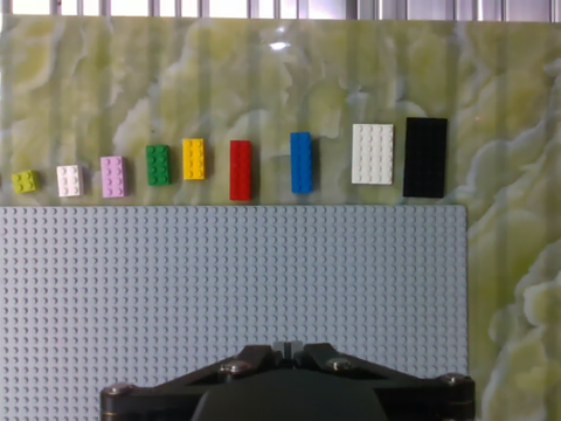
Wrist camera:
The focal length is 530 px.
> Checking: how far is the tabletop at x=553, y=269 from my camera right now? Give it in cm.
about 41.6 centimetres
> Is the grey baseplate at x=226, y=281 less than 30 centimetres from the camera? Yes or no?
no
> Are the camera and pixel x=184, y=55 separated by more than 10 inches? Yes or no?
yes
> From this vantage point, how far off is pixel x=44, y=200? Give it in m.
about 0.432 metres
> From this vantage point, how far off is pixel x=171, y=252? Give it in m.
about 0.426 metres
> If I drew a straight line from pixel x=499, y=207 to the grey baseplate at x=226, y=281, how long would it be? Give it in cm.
about 22.7 centimetres
